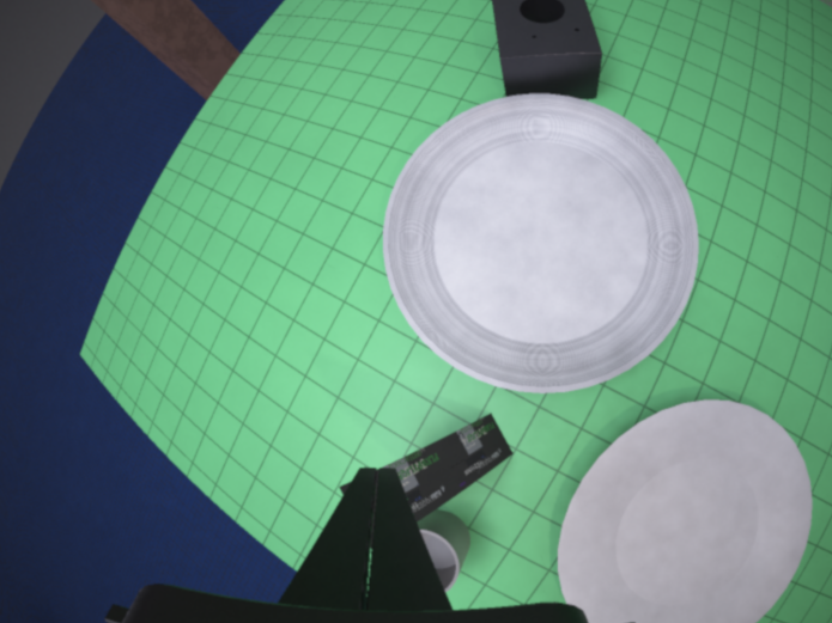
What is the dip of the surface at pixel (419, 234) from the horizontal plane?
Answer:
28 degrees
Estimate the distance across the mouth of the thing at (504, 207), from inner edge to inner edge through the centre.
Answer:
10.6 in
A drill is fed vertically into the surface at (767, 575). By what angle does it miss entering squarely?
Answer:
21 degrees
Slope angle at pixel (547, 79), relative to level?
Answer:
90 degrees
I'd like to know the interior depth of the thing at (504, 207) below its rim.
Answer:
0.9 in
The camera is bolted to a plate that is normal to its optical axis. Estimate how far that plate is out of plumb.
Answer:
71 degrees
